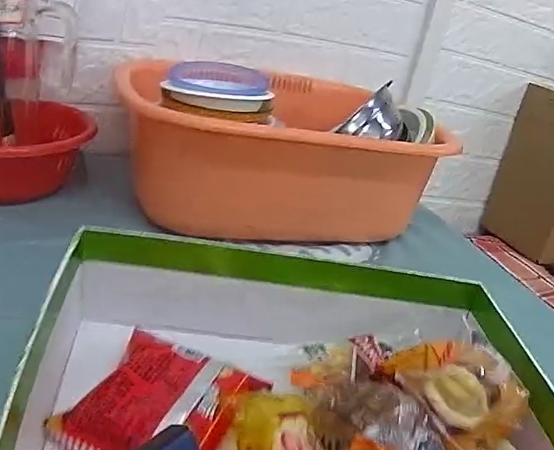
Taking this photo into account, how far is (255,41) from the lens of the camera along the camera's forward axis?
725 mm

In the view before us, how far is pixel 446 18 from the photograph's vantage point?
79.0 cm

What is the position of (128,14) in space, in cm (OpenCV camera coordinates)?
(-17.2, -23.5, 65.8)

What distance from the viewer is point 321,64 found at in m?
0.77

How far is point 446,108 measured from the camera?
860mm

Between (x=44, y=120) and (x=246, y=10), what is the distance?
261 millimetres

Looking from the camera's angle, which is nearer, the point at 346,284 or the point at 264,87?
the point at 346,284

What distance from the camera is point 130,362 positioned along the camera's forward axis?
0.33 m

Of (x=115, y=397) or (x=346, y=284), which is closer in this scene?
(x=115, y=397)

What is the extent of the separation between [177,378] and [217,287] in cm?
8.8

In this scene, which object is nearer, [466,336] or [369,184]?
[466,336]

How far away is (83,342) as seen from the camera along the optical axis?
383mm

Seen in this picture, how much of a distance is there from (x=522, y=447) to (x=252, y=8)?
0.57 metres

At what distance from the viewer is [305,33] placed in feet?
2.44

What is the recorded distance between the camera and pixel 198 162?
50.4 centimetres

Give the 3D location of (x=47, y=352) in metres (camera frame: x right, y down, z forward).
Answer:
(-0.121, 0.062, 0.301)

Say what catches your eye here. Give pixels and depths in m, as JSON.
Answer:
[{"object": "green snack box", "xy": [247, 260], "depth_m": 0.397}, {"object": "red packet", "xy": [130, 385], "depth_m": 0.314}]

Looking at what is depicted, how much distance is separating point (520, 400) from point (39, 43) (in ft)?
1.79
